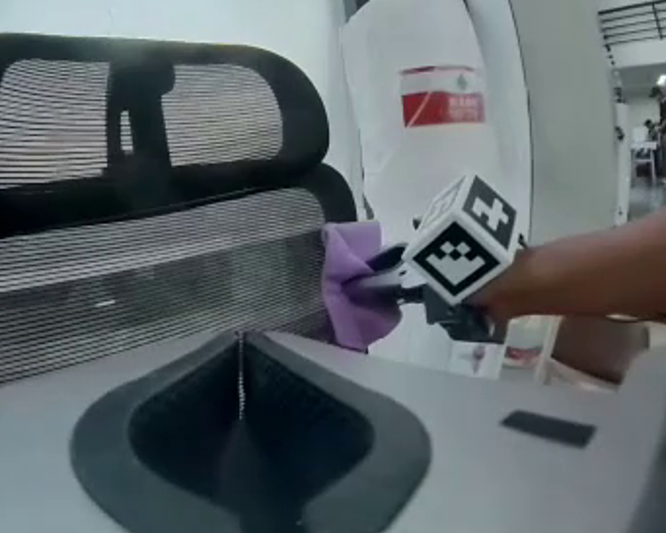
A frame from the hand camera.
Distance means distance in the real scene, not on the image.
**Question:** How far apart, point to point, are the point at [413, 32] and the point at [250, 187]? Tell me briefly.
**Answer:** Best guess: 42.3 cm.

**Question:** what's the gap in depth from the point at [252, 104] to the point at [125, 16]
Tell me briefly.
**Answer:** Approximately 19.7 cm.

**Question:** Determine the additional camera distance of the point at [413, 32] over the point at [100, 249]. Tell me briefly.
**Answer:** 23.0 cm, approximately.

